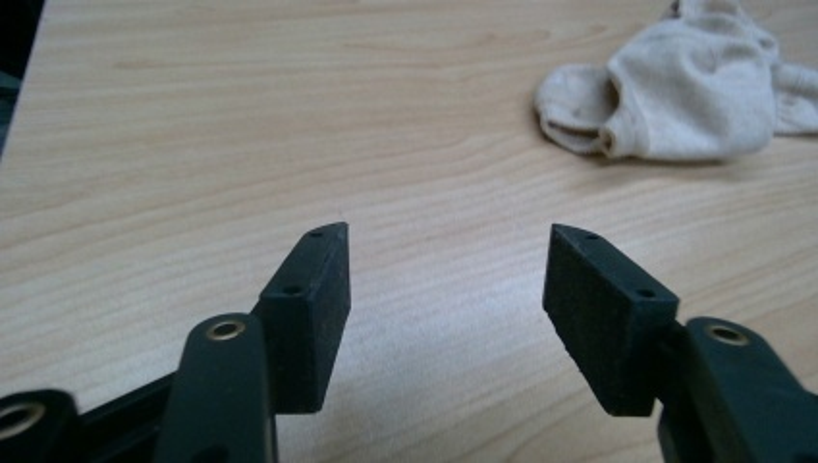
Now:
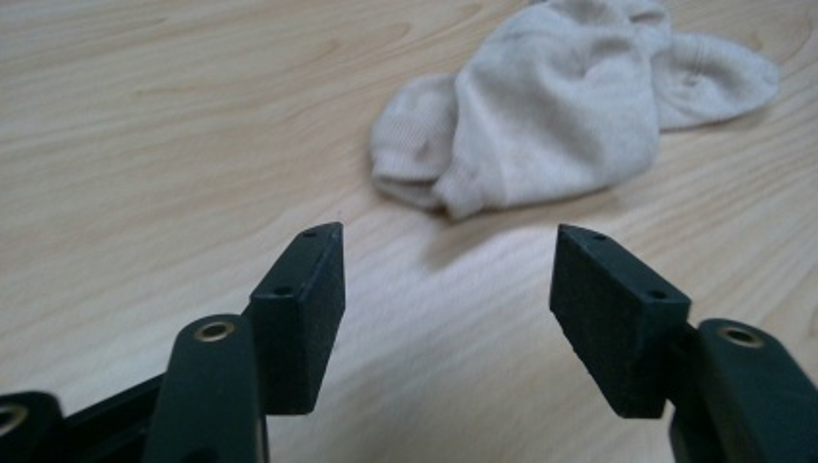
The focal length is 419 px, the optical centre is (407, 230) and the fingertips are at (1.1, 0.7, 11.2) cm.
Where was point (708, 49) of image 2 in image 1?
[808, 76]
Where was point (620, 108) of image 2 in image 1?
[745, 96]
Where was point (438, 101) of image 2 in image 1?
[587, 81]
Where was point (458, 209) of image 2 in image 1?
[619, 146]
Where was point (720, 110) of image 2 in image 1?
out of view
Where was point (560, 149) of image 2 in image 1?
[691, 122]
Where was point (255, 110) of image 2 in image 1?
[437, 70]
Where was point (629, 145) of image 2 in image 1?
[751, 125]
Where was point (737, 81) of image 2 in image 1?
out of view
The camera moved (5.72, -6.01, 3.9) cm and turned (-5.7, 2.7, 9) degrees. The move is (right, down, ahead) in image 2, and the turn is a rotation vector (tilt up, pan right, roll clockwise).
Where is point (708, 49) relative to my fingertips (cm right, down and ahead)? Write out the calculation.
In image 1: (808, 76)
Lens distortion: small
Without the rotation = (808, 76) rotated by (5.7, -2.7, -9) degrees = (758, -26)
Shift in y = -26 - 49 = -75 px
Pixels from centre = -26 - 230 = -256 px
Depth = (focal length · move down - pixels from centre · move ahead) / shift = (419 · (-6.01) - (-256) · 3.9) / (-75) = (-2518.19 - (-998.4)) / (-75) = -1519.79 / (-75) = 20.3 cm
Right of the camera ≈ 14.8 cm
Down from the camera ≈ -8.9 cm
Offset = (right, down, depth) - fingertips = (14.8, -8.9, 20.3) - (1.1, 0.7, 11.2) = (13.7, -9.6, 9.1) cm
Would closing now pinch that exact spot? no
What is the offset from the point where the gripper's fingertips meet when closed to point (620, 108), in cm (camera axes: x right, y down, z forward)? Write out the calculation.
In image 1: (745, 96)
Lens distortion: small
Without the rotation = (745, 96) rotated by (5.7, -2.7, -9) degrees = (699, 3)
Shift in y = 3 - 108 = -105 px
Pixels from centre = 3 - 230 = -227 px
Depth = (focal length · move down - pixels from centre · move ahead) / shift = (419 · (-6.01) - (-227) · 3.9) / (-105) = (-2518.19 - (-885.3)) / (-105) = -1632.89 / (-105) = 15.6 cm
Right of the camera = (x - centre x) · depth / focal length = (620 - 407) · 15.6 / 419 = 7.9 cm
Down from the camera = (y - centre y) · depth / focal length = (108 - 230) · 15.6 / 419 = -4.5 cm
Offset = (right, down, depth) - fingertips = (7.9, -4.5, 15.6) - (1.1, 0.7, 11.2) = (6.8, -5.2, 4.4) cm
Would closing now pinch that exact spot? no
